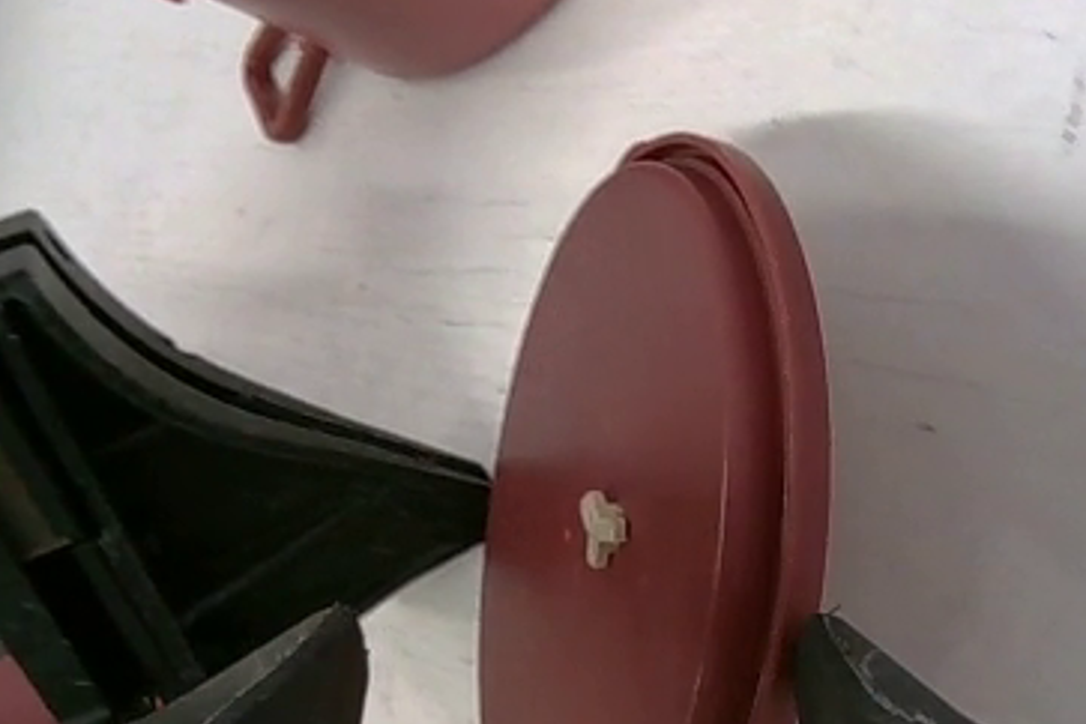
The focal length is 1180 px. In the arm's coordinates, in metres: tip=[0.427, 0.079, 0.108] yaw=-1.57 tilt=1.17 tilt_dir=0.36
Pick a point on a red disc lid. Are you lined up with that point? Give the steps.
Red disc lid: pixel (662, 480)
Spot straight below the gripper: (671, 647)
Gap right in the image: about -0.007 m
Gap up in the image: about 0.026 m
Image right, in the arm's axes = (cos(yaw), sin(yaw)) = (cos(-1.57), sin(-1.57)) = (0.001, -1.000)
Image up, in the arm's axes = (-sin(yaw), cos(yaw)) = (1.000, 0.001)
Move = gap right * image right + gap up * image up = -0.007 * (0.001, -1.000) + 0.026 * (1.000, 0.001) = (0.026, 0.007) m
Goal = tip + move = (0.427, 0.079) + (0.026, 0.007) = (0.453, 0.086) m
Distance to move = sqrt(0.026^2 + 0.007^2) = 0.027 m
Lined up (within 0.02 m)? 0.027 >= 0.02, so no
